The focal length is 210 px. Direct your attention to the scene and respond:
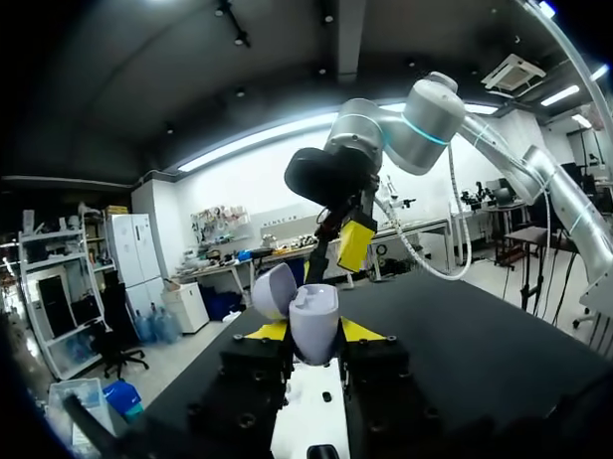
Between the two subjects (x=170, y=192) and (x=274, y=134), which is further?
(x=170, y=192)

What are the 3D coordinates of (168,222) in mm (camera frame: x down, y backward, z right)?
(-164, -3190, -2477)

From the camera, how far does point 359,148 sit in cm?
28.3

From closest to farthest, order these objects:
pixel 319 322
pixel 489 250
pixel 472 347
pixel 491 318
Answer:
1. pixel 319 322
2. pixel 472 347
3. pixel 491 318
4. pixel 489 250

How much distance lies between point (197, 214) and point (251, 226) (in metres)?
1.123

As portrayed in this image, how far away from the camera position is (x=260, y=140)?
2967mm

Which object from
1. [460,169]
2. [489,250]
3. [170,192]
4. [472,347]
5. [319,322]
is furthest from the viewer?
[170,192]

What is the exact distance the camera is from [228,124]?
292.6 centimetres

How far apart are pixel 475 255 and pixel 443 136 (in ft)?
10.696

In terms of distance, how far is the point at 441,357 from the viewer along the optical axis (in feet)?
0.727

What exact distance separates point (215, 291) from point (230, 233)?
3.188 ft

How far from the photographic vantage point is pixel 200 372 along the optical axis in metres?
0.318

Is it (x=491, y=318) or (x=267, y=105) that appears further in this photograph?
(x=267, y=105)

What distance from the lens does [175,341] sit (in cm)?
200.2

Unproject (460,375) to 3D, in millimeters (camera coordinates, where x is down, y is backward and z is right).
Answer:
(189, -168, 199)

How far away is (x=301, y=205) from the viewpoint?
3.157 meters

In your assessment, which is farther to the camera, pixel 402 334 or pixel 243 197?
pixel 243 197

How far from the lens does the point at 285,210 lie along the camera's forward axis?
3.191 metres

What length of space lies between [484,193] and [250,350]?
3.405 m

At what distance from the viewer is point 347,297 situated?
592mm

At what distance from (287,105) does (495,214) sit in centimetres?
366.6

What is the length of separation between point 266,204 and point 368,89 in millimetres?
2402

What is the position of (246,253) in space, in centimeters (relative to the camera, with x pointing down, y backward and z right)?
(32.9, -280.0, -83.0)
